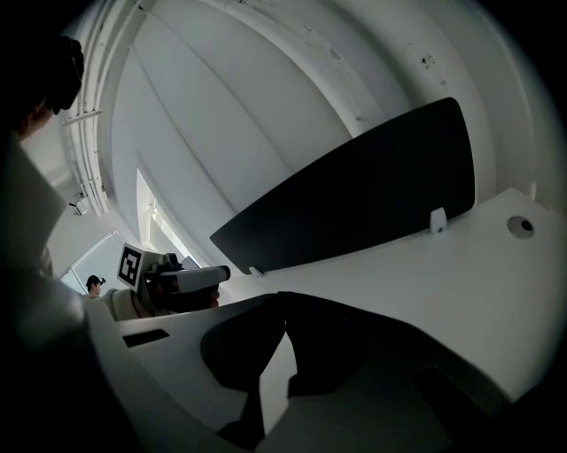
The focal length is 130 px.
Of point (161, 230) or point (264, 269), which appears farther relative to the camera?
point (161, 230)

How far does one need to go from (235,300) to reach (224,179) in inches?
20.14

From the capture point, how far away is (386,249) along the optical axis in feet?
0.911

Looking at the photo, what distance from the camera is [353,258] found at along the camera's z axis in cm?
32.9

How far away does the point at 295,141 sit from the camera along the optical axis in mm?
347

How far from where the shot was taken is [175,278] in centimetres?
15.9

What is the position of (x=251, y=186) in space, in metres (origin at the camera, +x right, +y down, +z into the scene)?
(-0.124, -0.146, 0.473)

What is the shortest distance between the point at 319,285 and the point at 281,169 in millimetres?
362

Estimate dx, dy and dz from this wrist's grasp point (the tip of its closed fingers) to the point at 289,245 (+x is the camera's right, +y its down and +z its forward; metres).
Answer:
(0.020, 0.005, 0.277)

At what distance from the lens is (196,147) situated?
1.483 ft

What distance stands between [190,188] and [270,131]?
49.6 cm

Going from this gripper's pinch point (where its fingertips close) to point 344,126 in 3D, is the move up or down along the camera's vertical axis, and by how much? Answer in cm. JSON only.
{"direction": "up", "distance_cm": 31.1}

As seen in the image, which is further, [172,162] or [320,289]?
[172,162]

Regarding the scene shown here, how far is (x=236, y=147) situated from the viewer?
1.338 ft

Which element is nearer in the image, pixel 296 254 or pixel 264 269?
pixel 296 254

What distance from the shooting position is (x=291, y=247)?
38.5 cm

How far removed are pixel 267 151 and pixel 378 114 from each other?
1.024 feet

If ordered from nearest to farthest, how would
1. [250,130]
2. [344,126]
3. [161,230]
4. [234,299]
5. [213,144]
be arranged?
[344,126], [250,130], [213,144], [234,299], [161,230]

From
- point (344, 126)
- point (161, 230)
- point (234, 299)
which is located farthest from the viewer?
point (161, 230)

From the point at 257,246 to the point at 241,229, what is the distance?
0.252ft

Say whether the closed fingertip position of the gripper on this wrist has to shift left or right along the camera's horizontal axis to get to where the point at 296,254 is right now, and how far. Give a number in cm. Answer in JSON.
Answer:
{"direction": "right", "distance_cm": 4.2}

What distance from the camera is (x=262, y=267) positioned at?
505 millimetres

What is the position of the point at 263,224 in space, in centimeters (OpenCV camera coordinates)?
(-5.9, -0.4, 36.7)

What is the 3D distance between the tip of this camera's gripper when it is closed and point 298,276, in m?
0.327

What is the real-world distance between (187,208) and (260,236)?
0.568m

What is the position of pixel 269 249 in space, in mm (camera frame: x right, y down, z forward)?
(-48, 75, 421)

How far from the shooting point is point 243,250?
0.478 m
